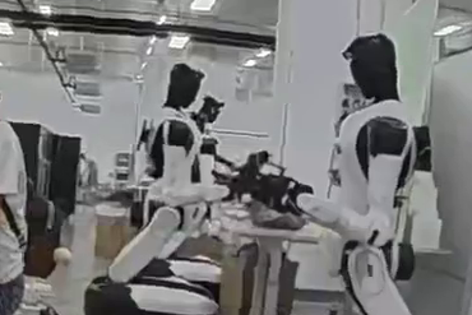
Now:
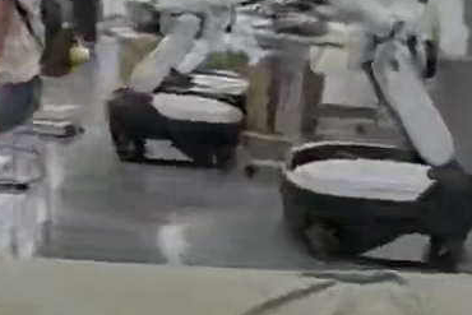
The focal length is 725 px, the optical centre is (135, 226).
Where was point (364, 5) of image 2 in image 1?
[341, 214]
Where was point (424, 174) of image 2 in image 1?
out of view
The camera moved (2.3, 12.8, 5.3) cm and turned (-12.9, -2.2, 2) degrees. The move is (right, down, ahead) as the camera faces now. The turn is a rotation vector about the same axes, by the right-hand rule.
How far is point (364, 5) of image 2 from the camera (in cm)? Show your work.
Same point in image 1: (341, 214)
Lens distortion: too large to triangulate
Depth by eye ~ 221.0 cm
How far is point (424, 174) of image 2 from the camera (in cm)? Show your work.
Same point in image 1: out of view, so can't triangulate
Depth by eye ~ 240.9 cm
